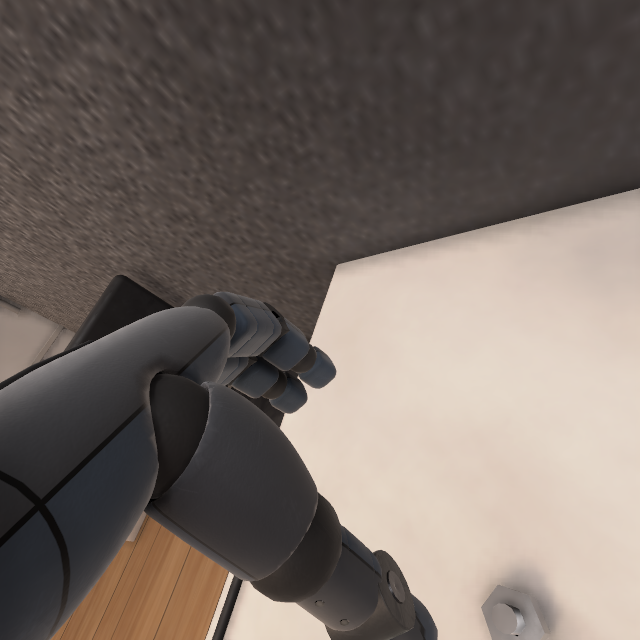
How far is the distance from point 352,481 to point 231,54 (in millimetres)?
469

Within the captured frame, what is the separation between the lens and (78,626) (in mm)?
1741

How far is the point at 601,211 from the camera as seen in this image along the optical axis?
395mm

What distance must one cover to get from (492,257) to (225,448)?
45.6cm

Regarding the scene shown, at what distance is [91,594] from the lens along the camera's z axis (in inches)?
71.20

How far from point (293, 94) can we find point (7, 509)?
452 mm

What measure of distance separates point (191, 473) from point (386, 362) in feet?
1.367

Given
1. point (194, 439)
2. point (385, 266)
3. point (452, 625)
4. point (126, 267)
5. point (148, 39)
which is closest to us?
point (194, 439)

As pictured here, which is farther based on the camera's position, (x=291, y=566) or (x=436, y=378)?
(x=436, y=378)

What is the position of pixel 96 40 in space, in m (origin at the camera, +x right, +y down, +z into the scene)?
(-0.251, -0.314, 0.423)

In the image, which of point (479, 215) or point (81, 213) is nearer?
point (479, 215)

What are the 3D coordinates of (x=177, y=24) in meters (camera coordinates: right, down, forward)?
(-0.144, -0.299, 0.380)

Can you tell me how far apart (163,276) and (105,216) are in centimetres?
19.5

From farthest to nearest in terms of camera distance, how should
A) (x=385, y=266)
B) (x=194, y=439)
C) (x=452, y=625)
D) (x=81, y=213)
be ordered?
(x=81, y=213) → (x=385, y=266) → (x=452, y=625) → (x=194, y=439)

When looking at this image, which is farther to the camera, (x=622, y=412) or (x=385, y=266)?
(x=385, y=266)

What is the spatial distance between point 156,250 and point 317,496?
824mm

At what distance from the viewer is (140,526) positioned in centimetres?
183.9

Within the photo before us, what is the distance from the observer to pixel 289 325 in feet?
0.534

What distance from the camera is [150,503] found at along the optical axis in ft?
0.221

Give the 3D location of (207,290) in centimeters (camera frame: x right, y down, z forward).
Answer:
(-27.0, -7.1, 90.1)

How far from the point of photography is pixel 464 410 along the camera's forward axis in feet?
1.223

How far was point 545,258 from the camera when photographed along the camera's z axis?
0.407 meters

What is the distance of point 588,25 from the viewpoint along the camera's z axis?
0.944 ft
